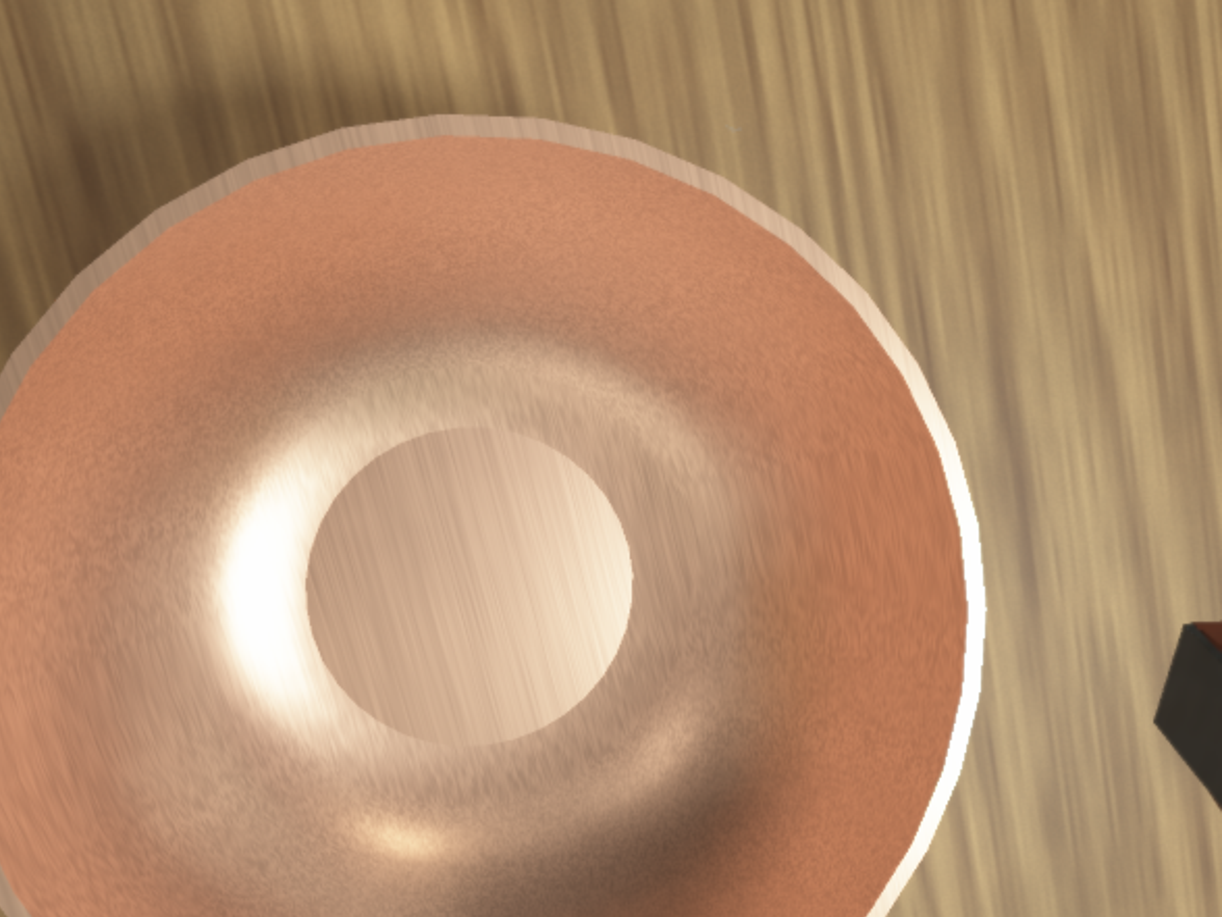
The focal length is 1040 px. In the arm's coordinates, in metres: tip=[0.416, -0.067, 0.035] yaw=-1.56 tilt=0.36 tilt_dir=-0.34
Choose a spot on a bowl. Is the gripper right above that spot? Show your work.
Bowl: pixel (456, 587)
Spot straight below the gripper: (476, 496)
Error right in the picture ≈ -0.005 m
Error up in the picture ≈ -0.019 m
Picture right, in the arm's axes = (cos(yaw), sin(yaw)) = (cos(-1.56), sin(-1.56)) = (0.011, -1.000)
Picture up, in the arm's axes = (-sin(yaw), cos(yaw)) = (1.000, 0.011)
Move = error right × picture right + error up × picture up = -0.005 × (0.011, -1.000) + (-0.019) × (1.000, 0.011) = (-0.019, 0.005) m
Target = tip + move = (0.416, -0.067) + (-0.019, 0.005) = (0.397, -0.062) m
Distance to move = √((-0.019)² + 0.005²) = 0.01965 m
Lined up (within 0.02 m)? 0.01965 < 0.02, so yes
